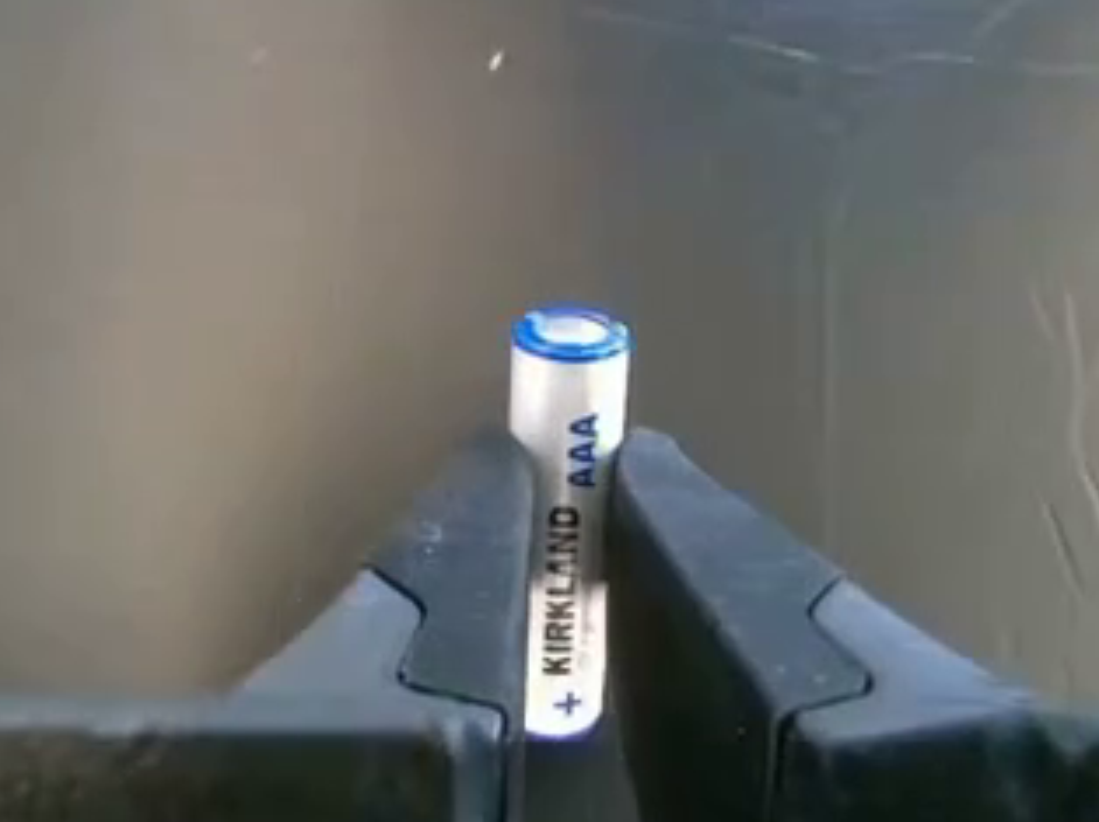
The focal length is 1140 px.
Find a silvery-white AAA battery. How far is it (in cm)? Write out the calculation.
Pixel: (572, 344)
Endpoints: (570, 309), (570, 736)
Apparent size = 736 - 309 = 427 px
Physical size ≈ 4.1 cm
Depth = focal length · physical size / apparent size = 1140 · 4.1 / 427 = 10.9 cm
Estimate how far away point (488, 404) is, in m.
0.134
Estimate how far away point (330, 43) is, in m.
0.146
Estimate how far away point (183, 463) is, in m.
0.130
